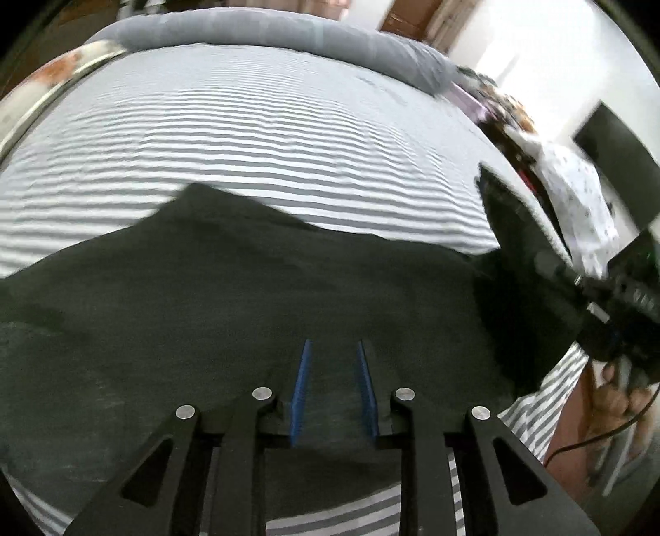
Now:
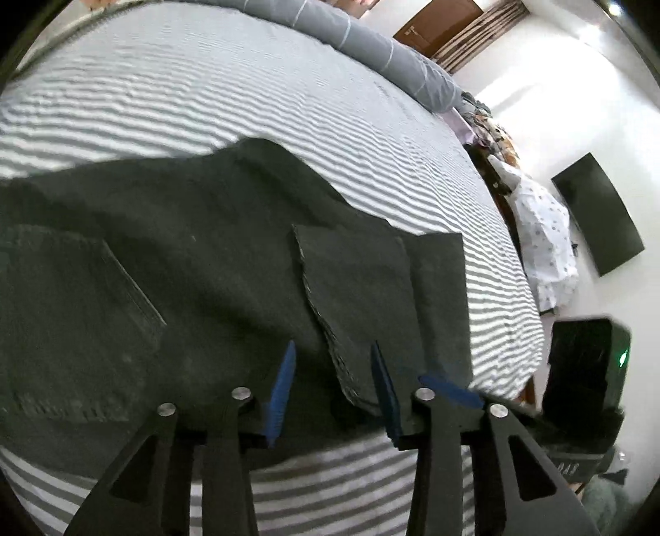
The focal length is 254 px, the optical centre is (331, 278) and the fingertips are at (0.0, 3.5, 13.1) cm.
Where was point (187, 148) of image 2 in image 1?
[130, 214]
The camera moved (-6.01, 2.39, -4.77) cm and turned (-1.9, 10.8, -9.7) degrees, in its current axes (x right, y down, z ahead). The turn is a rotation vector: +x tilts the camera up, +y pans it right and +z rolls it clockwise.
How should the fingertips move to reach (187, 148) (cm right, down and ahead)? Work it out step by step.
In image 1: (130, 214)
Lens distortion: too large to triangulate
Depth ≈ 17.2 cm
Right of the camera ≈ -12.4 cm
Down from the camera ≈ -11.2 cm
From the fingertips = (right, down, depth) − fingertips = (-12.4, -11.2, 17.2) − (0.0, 3.5, 13.1) = (-12.4, -14.7, 4.1) cm
Between the fingers? no
